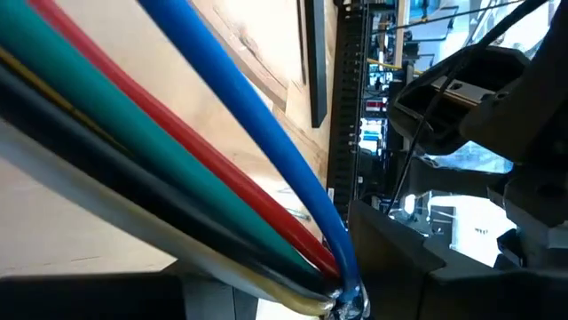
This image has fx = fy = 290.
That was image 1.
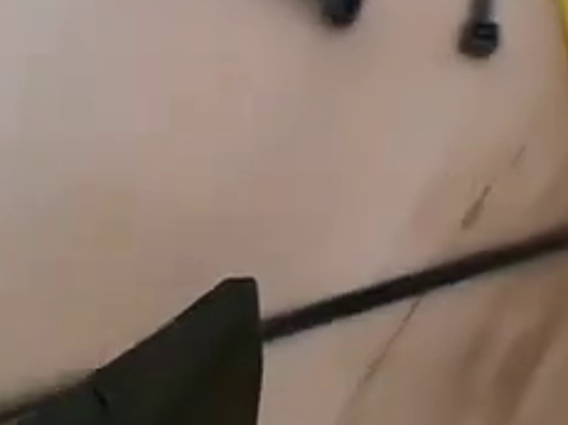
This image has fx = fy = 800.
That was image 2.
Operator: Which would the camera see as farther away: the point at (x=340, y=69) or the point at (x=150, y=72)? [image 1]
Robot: the point at (x=340, y=69)
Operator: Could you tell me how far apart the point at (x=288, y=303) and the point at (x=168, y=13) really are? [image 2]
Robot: 2.4 inches
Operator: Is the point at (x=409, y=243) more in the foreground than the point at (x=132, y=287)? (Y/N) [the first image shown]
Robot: N
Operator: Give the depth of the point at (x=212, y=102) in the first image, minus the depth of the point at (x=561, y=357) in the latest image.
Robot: -1.2 inches
